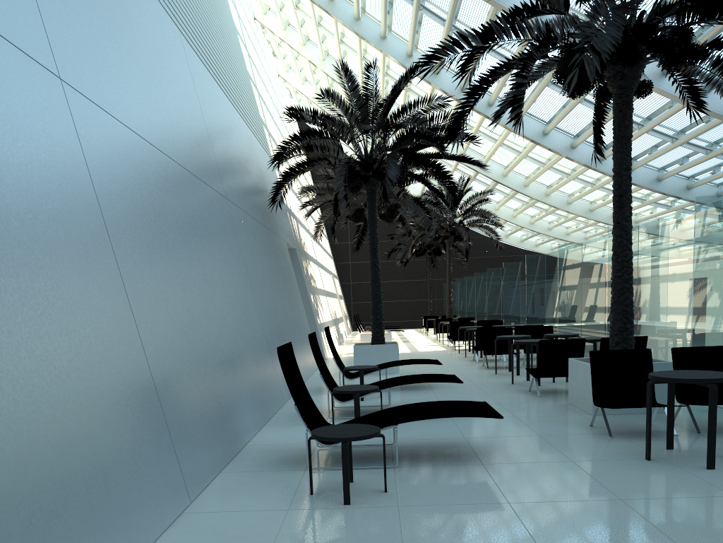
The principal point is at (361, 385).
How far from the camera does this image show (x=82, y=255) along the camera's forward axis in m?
4.09

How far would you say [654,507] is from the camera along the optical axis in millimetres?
4349

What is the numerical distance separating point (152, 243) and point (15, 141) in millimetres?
1939

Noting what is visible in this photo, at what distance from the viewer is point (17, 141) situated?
11.9 ft

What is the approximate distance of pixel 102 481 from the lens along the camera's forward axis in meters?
3.59

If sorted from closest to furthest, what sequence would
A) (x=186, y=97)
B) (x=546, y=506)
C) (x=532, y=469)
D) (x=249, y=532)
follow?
(x=249, y=532) → (x=546, y=506) → (x=532, y=469) → (x=186, y=97)

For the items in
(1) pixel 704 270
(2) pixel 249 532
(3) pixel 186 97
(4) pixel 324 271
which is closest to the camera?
(2) pixel 249 532

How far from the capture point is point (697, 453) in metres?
5.76

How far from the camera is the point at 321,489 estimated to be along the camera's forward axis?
5090 millimetres

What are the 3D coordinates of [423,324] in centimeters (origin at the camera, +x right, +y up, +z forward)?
(327, 320, 3221)

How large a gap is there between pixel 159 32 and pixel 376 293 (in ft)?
23.2

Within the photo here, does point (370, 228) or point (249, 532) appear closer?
point (249, 532)

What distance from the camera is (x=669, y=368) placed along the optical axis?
304 inches

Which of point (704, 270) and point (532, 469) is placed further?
point (704, 270)

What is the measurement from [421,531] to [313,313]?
1428cm

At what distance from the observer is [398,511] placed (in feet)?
14.7

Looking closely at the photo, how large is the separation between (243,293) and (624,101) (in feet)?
18.5

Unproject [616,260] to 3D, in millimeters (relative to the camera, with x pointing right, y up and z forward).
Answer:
(3355, 1650, 8092)

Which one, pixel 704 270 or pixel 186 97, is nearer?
pixel 704 270

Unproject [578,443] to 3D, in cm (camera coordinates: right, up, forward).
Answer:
(224, -59, 634)

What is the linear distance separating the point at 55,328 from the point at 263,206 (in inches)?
408

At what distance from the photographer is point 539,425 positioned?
7.35 m

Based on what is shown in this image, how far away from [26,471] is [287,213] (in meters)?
15.7
